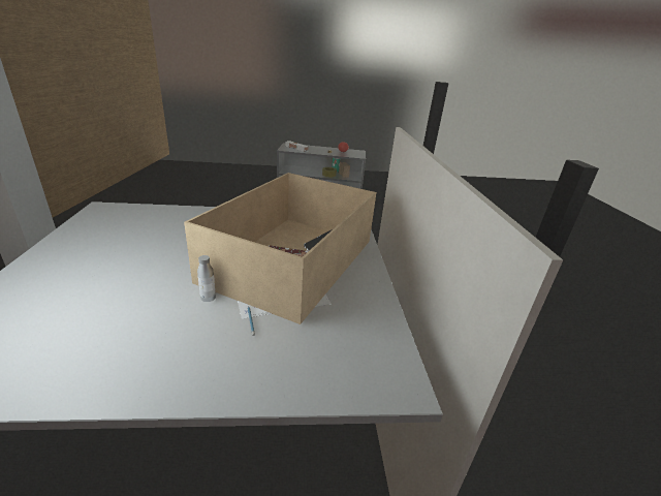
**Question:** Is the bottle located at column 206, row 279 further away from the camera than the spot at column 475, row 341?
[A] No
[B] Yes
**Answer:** [B] Yes

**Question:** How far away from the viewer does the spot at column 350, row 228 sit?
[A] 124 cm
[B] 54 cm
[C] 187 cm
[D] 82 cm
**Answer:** [A] 124 cm

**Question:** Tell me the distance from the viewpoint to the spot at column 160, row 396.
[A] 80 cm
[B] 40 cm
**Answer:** [A] 80 cm

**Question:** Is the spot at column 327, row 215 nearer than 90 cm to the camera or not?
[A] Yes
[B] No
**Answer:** [B] No

